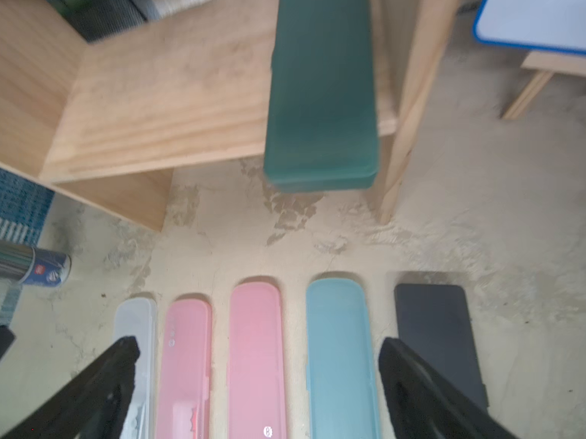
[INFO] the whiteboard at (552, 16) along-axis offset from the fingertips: 25.8 centimeters
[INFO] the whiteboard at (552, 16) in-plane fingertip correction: 30.1 centimeters to the right, 13.5 centimeters up
